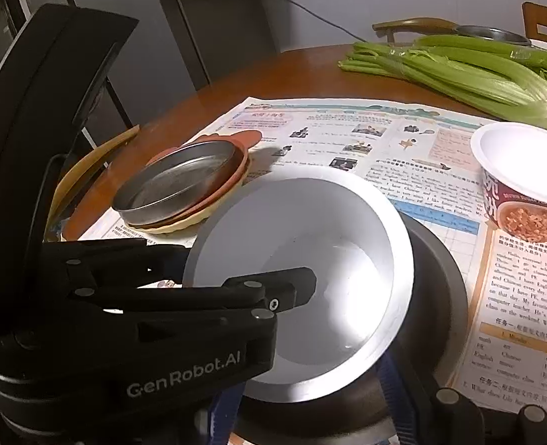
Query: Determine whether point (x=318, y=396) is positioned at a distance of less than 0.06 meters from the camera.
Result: No.
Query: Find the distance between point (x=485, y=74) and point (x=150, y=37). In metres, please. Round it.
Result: 1.03 meters.
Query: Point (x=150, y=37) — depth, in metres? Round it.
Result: 0.88 meters.
